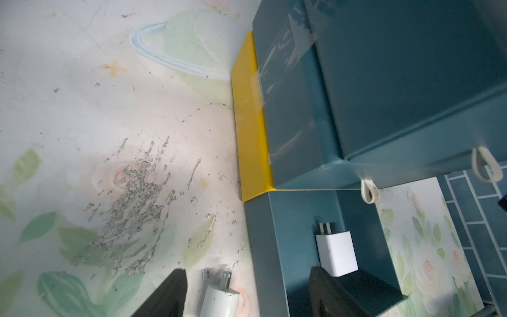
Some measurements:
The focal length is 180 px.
Query: Give the up/down error between the gripper's forward axis and the yellow strip at (252, 123), measured in the wrist camera view. A rough figure will do. Spell it out.
Result: up: four centimetres
